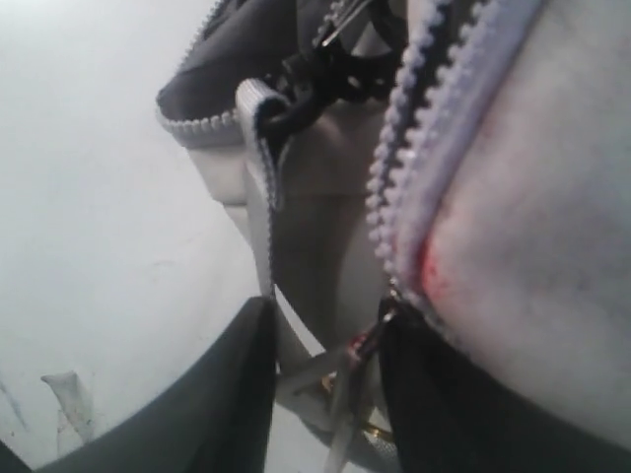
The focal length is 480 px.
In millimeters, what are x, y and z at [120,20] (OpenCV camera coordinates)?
(-95, -95, 240)

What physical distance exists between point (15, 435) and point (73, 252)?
0.299 feet

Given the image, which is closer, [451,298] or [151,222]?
[451,298]

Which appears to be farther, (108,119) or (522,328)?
(108,119)

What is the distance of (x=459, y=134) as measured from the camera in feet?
0.282

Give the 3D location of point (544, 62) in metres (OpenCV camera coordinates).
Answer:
(0.038, -0.025, 0.080)

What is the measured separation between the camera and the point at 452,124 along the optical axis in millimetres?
86

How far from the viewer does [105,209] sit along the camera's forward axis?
0.232 metres

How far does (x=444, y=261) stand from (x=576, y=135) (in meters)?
0.030

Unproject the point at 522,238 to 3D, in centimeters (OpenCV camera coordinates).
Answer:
(3.6, 0.4, 8.5)

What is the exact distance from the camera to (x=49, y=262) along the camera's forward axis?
0.237 metres

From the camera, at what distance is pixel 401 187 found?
0.092 m

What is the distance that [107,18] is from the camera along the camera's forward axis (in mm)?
242

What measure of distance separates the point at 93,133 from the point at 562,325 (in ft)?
0.730

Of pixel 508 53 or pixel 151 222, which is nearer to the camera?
pixel 508 53

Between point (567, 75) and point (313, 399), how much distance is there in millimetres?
92

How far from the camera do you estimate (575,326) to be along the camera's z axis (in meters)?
0.085

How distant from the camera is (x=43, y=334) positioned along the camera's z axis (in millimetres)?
234

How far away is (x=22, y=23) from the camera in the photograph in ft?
0.841

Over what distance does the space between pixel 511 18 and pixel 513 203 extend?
30mm

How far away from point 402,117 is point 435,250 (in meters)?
0.026
